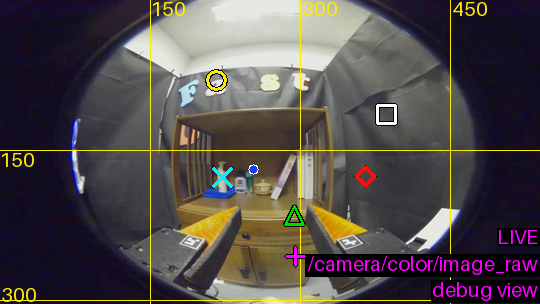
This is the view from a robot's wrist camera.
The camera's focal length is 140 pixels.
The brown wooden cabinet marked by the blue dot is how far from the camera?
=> Looks like 30.5 in.
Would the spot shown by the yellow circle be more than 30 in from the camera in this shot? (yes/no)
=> Yes.
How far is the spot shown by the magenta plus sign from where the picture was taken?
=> About 14.4 in.
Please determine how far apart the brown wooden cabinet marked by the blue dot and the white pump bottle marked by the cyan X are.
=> ~7.3 in
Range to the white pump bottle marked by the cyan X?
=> About 27.3 in.
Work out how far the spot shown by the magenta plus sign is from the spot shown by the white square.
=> ~38.6 in
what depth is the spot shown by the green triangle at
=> Roughly 16.3 in from the viewpoint.
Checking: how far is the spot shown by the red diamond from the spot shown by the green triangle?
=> Best guess: 28.4 in.
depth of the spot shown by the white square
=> Approximately 24.0 in.
